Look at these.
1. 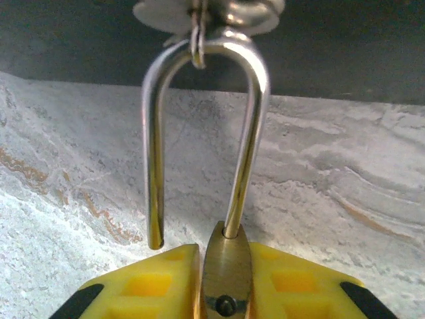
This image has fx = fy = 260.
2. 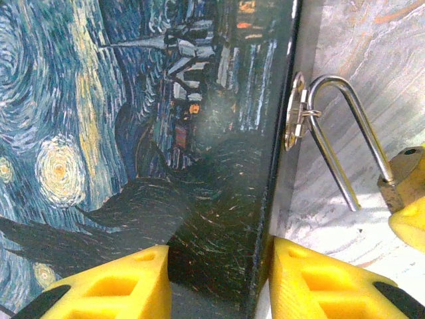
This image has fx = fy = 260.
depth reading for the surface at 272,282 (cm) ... 8.0
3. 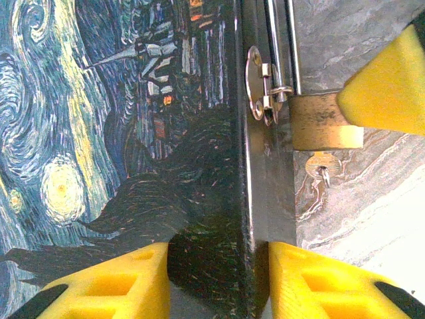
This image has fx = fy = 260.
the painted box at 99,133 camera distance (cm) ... 9.1
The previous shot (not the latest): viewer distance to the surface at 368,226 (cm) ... 14.1
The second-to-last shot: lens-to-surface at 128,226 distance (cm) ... 9.7
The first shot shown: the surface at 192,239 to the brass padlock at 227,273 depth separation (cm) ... 2.8
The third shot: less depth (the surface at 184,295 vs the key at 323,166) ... surface at 184,295
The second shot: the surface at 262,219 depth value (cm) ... 7.7
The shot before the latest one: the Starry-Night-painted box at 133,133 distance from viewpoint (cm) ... 9.0
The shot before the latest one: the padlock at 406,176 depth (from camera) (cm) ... 10.5
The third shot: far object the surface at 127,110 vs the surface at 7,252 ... surface at 7,252
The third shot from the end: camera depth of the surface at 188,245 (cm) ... 8.6
